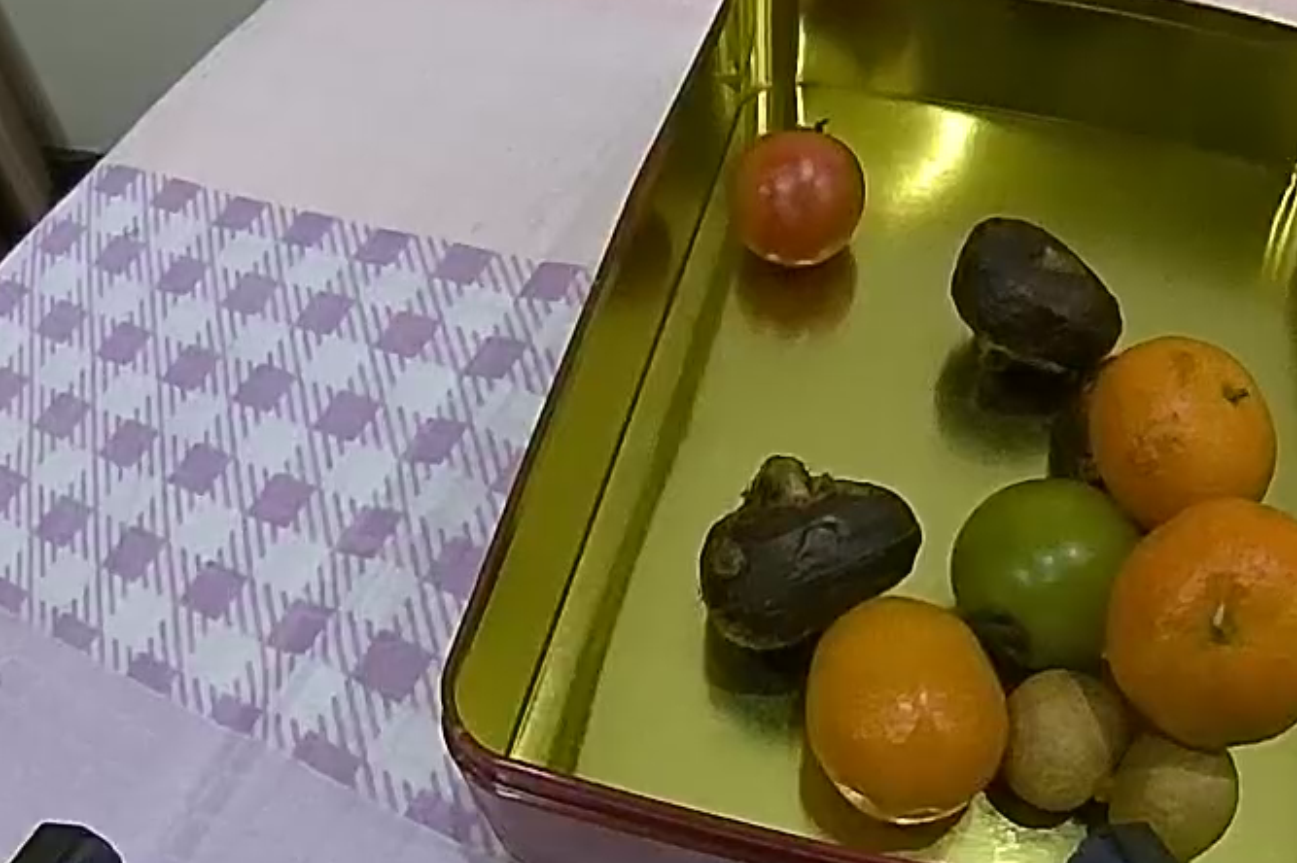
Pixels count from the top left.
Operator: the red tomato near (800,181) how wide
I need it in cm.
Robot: roughly 3.1 cm
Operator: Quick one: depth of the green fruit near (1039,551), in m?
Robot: Maybe 0.202 m.
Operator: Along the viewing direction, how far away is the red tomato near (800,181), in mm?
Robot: 268 mm from the camera.
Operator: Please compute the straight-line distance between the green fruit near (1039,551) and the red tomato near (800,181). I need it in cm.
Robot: I get 11.1 cm.
